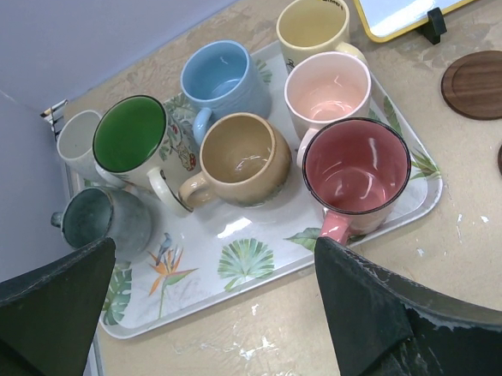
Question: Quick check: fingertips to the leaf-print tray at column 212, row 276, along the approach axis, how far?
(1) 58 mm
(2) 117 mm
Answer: 2

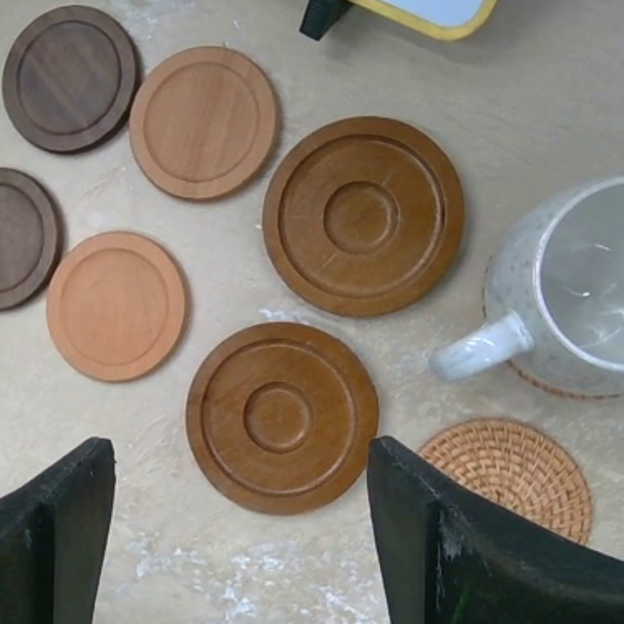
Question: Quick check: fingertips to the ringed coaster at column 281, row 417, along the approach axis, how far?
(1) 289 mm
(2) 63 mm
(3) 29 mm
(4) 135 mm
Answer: 4

